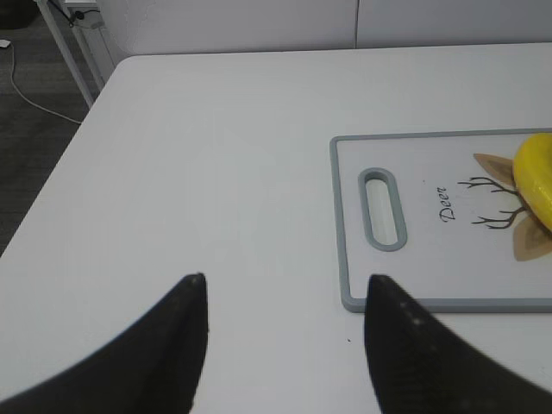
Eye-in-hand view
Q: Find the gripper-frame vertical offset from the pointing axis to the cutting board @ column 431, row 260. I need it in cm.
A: 12.6 centimeters down
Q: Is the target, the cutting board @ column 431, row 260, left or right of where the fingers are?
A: right
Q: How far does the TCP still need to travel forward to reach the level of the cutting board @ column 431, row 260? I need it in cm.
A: roughly 25.1 centimeters
